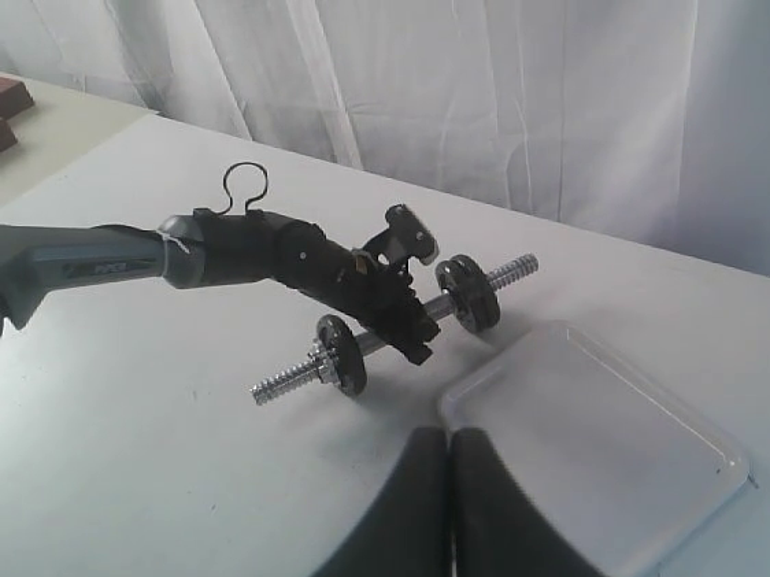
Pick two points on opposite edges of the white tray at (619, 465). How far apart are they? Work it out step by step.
Real size ≈ 26.4 cm
Edge pixels: (504, 352), (692, 530)
Apparent size = sqrt((692 - 504)^2 + (530 - 352)^2) = 259 px
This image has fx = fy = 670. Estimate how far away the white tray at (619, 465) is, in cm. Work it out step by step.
Distance from the camera = focal length * real size / apparent size = 670 * 26.4 / 259 = 68.3 cm
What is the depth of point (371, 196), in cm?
104.1
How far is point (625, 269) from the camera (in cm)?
85.1
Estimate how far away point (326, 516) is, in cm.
65.1
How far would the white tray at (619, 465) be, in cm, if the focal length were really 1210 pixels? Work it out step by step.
Distance from the camera = focal length * real size / apparent size = 1210 * 26.4 / 259 = 123.3 cm
